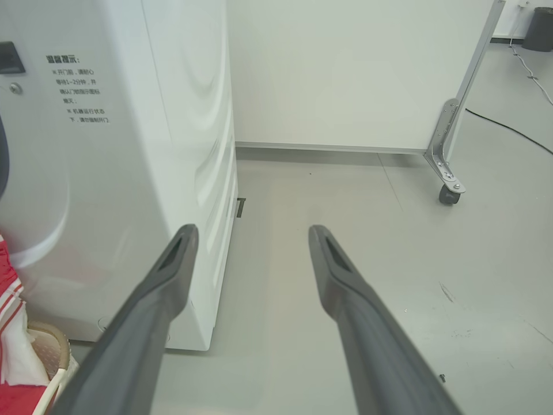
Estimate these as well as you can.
Tell me how far it is between the point at (92, 319) and the point at (418, 150). (Unit: inches) Round it. 38in
Is distance camera to the point at (110, 361) smaller than 1in? (Y/N) N
Of the point at (94, 171) and the point at (429, 239), which sits deeper in the scene? the point at (429, 239)
